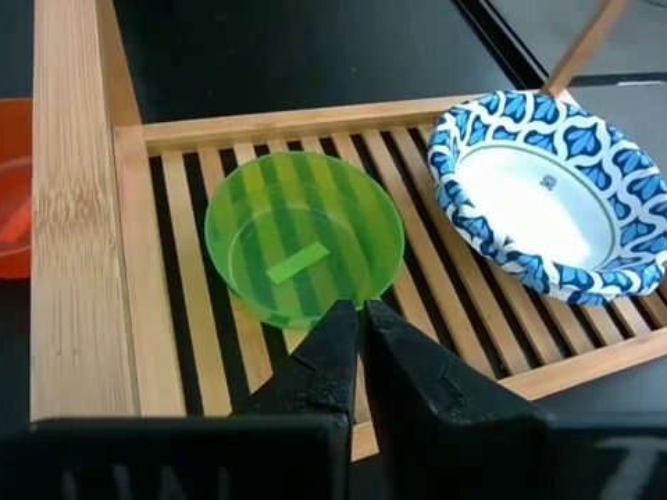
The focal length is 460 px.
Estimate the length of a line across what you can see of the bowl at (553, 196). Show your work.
Real size ≈ 17.2 cm
Opposite edges: (438, 118), (665, 269)
Apparent size = √((665 − 438)² + (269 − 118)²) = 273 px
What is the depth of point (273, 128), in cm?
35.1
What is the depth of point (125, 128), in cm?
31.5
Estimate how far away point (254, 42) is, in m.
0.429
